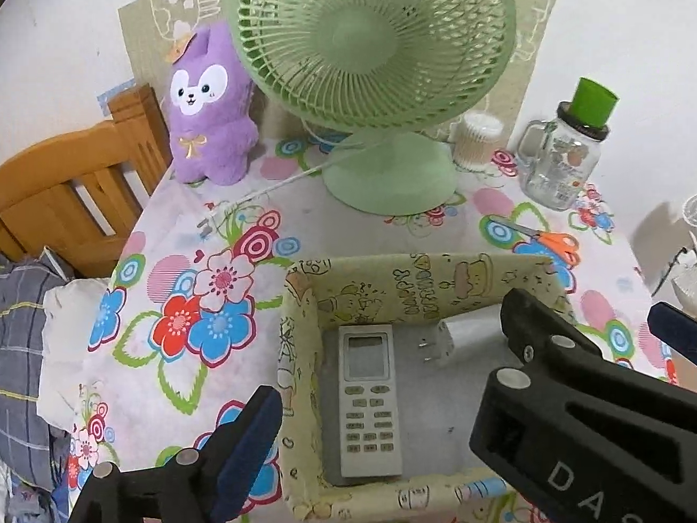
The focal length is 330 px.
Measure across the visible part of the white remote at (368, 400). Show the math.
Actual size: about 4.3 cm
Edges: (339, 402), (396, 400)
Apparent size = sqrt((396 - 339)^2 + (402 - 400)^2) = 57 px
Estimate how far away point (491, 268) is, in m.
0.232
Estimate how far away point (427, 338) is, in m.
0.283
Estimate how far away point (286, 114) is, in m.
0.412
